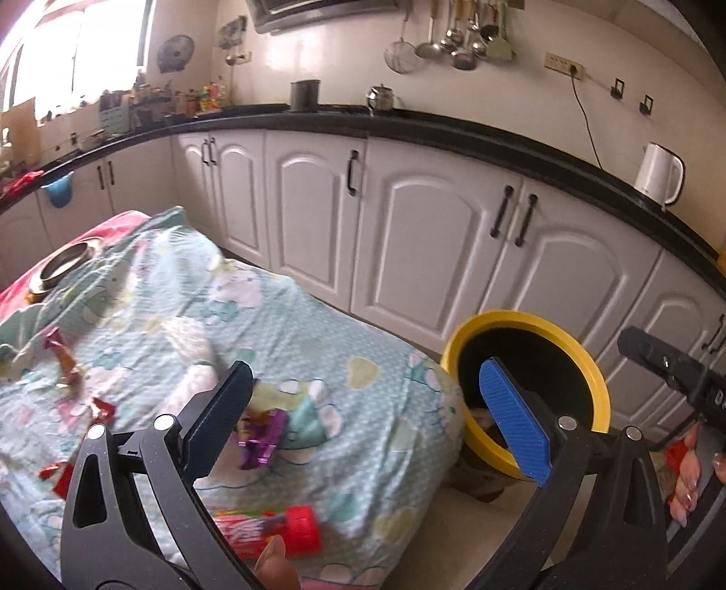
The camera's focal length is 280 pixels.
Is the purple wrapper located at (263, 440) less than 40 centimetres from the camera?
Yes

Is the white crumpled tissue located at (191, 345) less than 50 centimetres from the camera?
Yes

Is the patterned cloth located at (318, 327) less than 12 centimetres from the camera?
No

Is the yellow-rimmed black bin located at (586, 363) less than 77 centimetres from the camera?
Yes

